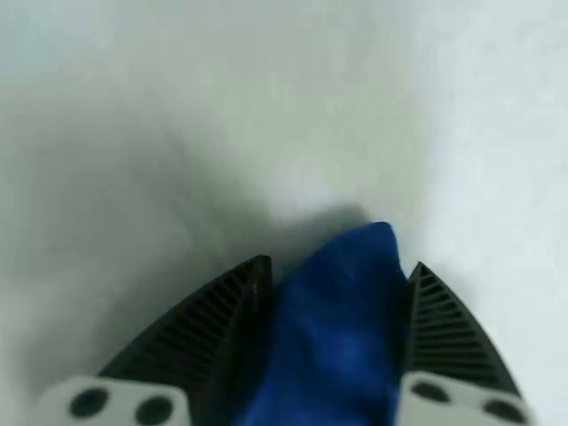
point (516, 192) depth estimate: 12.2 centimetres
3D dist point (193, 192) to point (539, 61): 10.3 centimetres
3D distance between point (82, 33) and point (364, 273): 9.8 centimetres
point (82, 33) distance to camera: 10.2 centimetres
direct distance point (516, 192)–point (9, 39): 14.6 centimetres
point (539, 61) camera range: 11.1 centimetres
